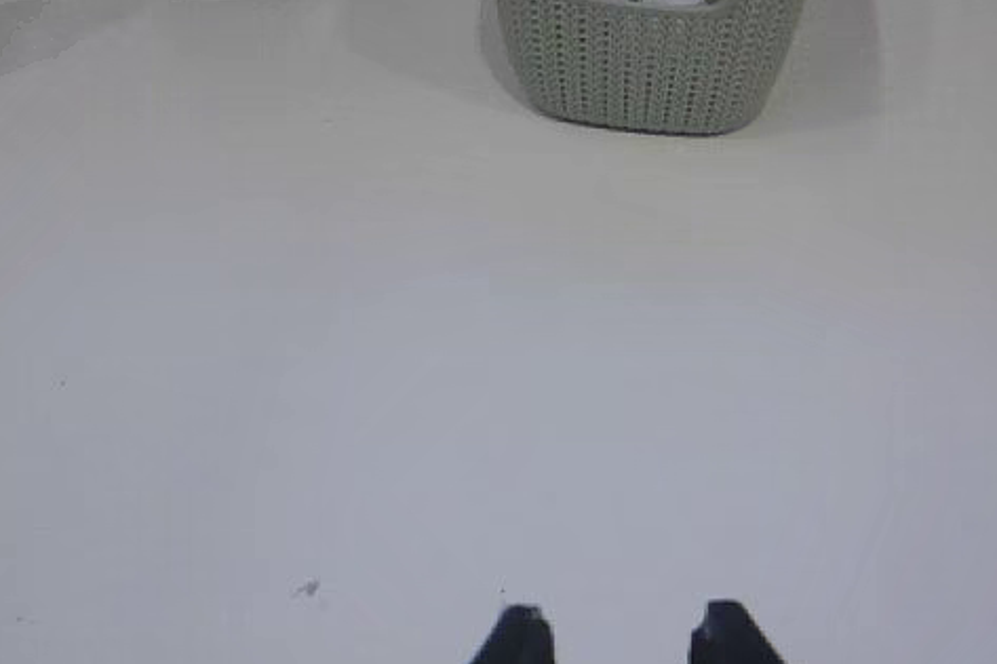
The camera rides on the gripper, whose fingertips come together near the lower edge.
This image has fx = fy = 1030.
**distance gripper fingertips→the basket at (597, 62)?
a. 40.1 centimetres
b. 56.2 centimetres**
a.

